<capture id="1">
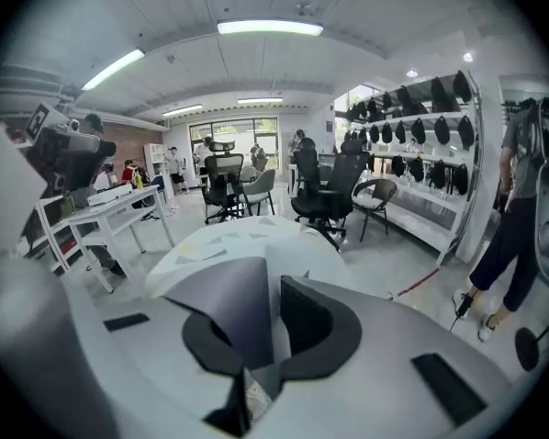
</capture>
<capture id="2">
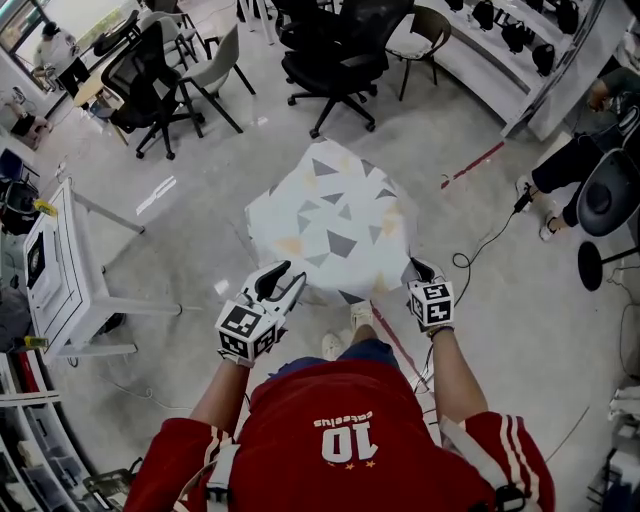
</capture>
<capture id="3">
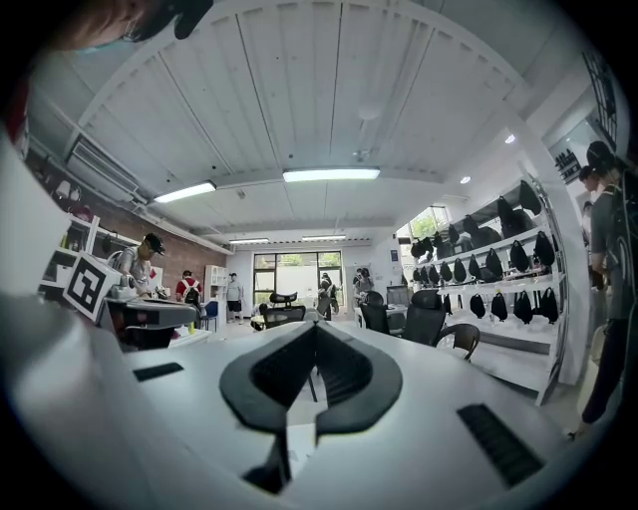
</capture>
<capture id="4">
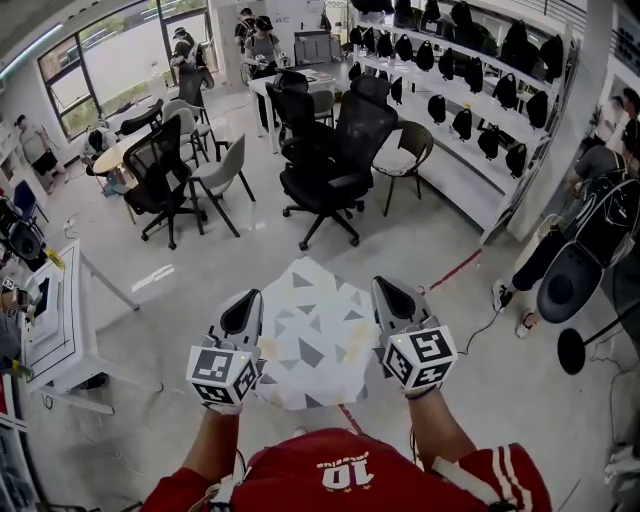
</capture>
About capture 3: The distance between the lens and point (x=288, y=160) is one hundred eighty-seven centimetres.
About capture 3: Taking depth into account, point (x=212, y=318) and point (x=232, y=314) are one hundred fifty-three centimetres apart.
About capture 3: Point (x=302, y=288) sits four hundred seventy-six centimetres from the camera.
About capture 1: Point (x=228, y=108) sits three hundred eighty-one centimetres from the camera.
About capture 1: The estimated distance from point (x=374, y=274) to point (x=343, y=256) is thirty-three centimetres.
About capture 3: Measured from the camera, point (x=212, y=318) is three hundred twenty centimetres away.
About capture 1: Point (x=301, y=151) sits one hundred fifty-five centimetres from the camera.
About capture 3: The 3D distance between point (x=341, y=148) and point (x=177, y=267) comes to four hundred sixty-four centimetres.
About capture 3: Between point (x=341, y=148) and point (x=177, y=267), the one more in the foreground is point (x=341, y=148).
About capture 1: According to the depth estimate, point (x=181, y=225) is two hundred fifteen centimetres from the camera.
